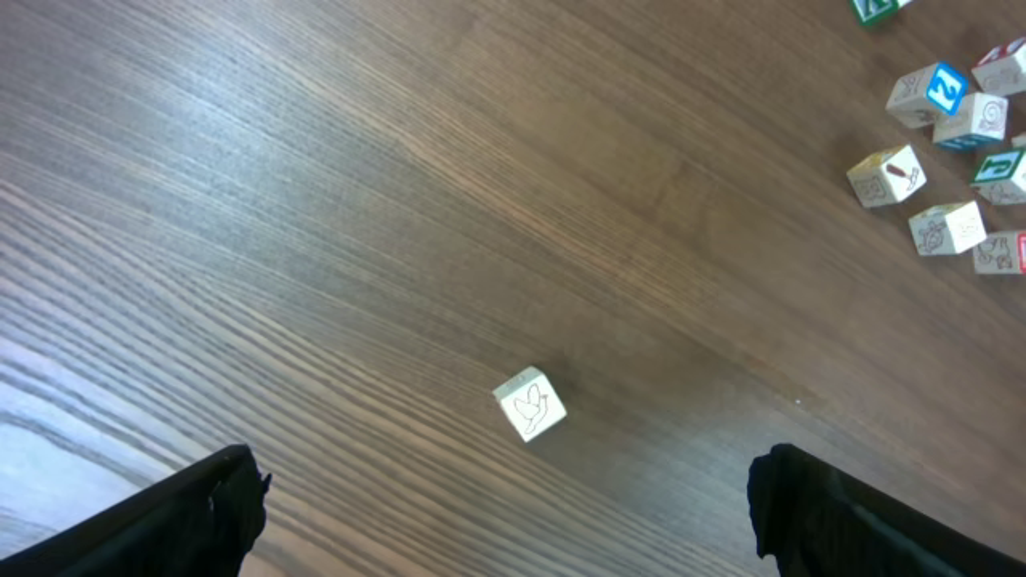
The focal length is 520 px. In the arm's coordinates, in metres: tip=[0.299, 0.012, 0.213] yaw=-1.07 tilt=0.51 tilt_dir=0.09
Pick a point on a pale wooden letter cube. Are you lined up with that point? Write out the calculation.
Pale wooden letter cube: pixel (885, 177)
Spot straight below the gripper: (430, 345)
Offset right in the picture ≈ 0.307 m
Offset up in the picture ≈ 0.115 m
Picture right, in the arm's axes = (cos(yaw), sin(yaw)) = (cos(-1.07), sin(-1.07)) = (0.480, -0.877)
Picture up, in the arm's axes = (-sin(yaw), cos(yaw)) = (0.877, 0.480)
Move = offset right × picture right + offset up × picture up = 0.307 × (0.480, -0.877) + 0.115 × (0.877, 0.480) = (0.248, -0.214) m
Target = tip + move = (0.299, 0.012) + (0.248, -0.214) = (0.547, -0.202) m
Length of the move = √(0.248² + (-0.214)²) = 0.328 m
Lined up (within 0.02 m)? 0.328 ≥ 0.02, so no
